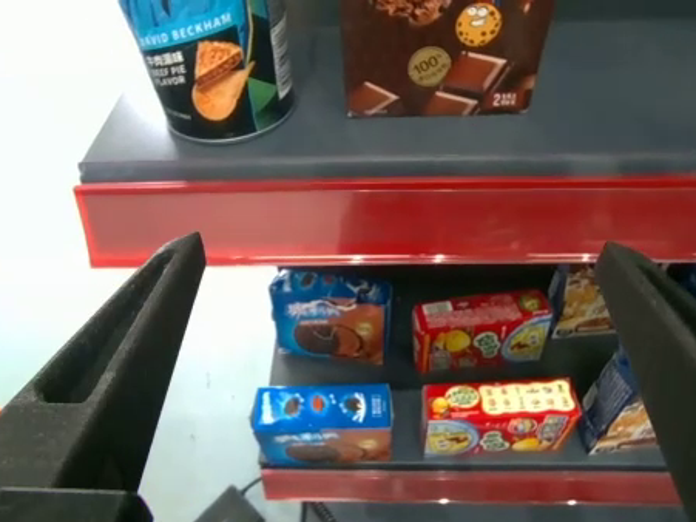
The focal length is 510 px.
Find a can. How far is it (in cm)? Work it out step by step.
Position in the image: (210, 40)
Endpoints: (148, 71), (290, 71)
Apparent size = 290 − 148 = 142 px
Real size ≈ 6.3 cm
Depth = focal length × real size ÷ apparent size = 510 × 6.3 ÷ 142 = 22.6 cm
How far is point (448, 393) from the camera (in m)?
0.498
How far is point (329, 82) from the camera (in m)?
0.271
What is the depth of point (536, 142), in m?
0.231
